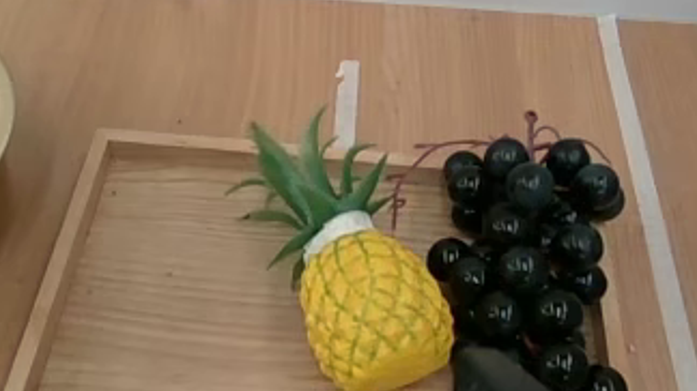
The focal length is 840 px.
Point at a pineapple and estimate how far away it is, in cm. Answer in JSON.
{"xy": [379, 323], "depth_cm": 32.3}
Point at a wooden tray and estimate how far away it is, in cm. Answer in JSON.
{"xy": [164, 344], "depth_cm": 37.6}
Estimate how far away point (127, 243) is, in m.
0.411
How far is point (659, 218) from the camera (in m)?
0.438
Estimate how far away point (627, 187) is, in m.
0.450
